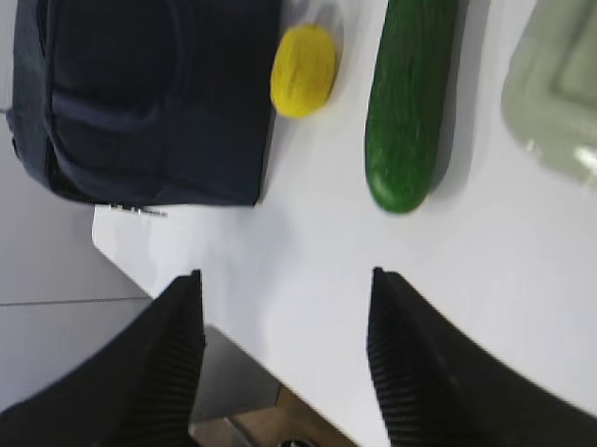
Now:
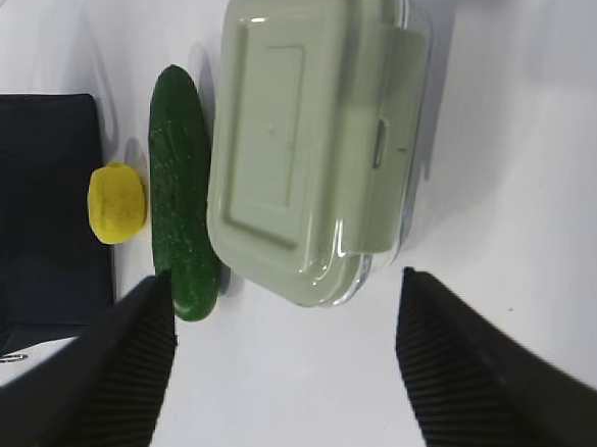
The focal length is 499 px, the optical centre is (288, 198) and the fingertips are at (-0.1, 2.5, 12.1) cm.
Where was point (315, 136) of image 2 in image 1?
out of view
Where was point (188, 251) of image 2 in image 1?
[414, 134]
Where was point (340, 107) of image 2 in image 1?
out of view
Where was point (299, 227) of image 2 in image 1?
out of view
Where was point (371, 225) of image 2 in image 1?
out of view
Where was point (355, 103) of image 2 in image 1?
out of view
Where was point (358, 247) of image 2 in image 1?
out of view
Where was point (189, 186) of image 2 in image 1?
[430, 58]
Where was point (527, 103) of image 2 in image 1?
out of view
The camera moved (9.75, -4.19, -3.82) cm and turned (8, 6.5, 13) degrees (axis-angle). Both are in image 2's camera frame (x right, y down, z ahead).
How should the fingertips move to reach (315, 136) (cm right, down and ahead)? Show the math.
Same point in image 1: out of view, so can't triangulate
Depth by eye ≈ 19.5 cm
Right of the camera = (x − centre x) × depth / focal length = (315 − 288) × 19.5 / 499 = 1.1 cm
Down from the camera = (y − centre y) × depth / focal length = (136 − 198) × 19.5 / 499 = -2.4 cm
From the fingertips = (right, down, depth) − fingertips = (1.1, -2.4, 19.5) − (-0.1, 2.5, 12.1) = (1.2, -4.9, 7.4) cm
Between the fingers? no
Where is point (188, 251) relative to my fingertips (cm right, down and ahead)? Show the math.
Same point in image 1: (414, 134)
Lens distortion: small
With the camera's turn undone = (414, 134) rotated by (-8, -6.5, -13) degrees = (345, 185)
Shift in x = 345 − 188 = 157 px
Pixels from centre = 345 − 288 = 57 px
Depth = (focal length × move right − pixels from centre × move ahead) / shift = (499 × 9.75 − 57 × (-3.82)) / 157 = (4865.25 − (-217.74)) / 157 = 5082.99 / 157 = 32.4 cm
Right of the camera = (x − centre x) × depth / focal length = (188 − 288) × 32.4 / 499 = -6.5 cm
Down from the camera = (y − centre y) × depth / focal length = (251 − 198) × 32.4 / 499 = 3.4 cm
From the fingertips = (right, down, depth) − fingertips = (-6.5, 3.4, 32.4) − (-0.1, 2.5, 12.1) = (-6.4, 0.9, 20.3) cm
Between the fingers? no
